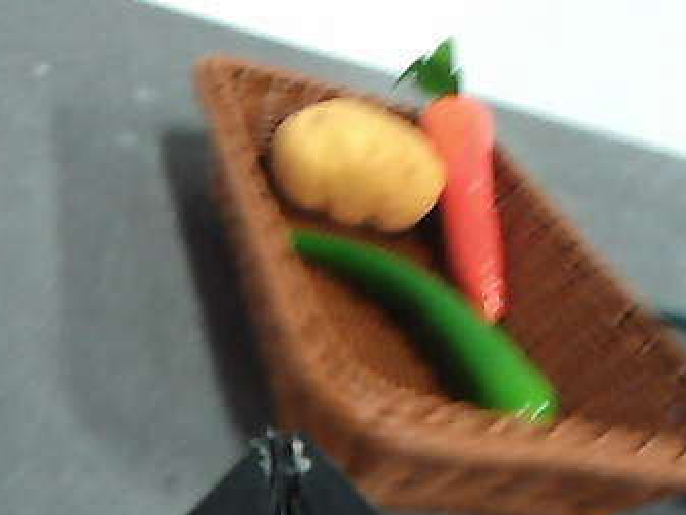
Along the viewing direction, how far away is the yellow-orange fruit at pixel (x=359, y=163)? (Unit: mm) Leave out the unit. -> 457
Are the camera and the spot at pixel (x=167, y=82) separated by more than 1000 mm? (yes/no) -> no
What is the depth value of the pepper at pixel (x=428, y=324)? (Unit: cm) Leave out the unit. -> 40.3
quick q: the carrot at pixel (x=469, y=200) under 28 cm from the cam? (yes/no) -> no
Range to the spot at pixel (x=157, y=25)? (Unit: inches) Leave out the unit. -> 27.3
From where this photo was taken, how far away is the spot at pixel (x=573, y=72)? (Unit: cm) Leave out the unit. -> 88.0
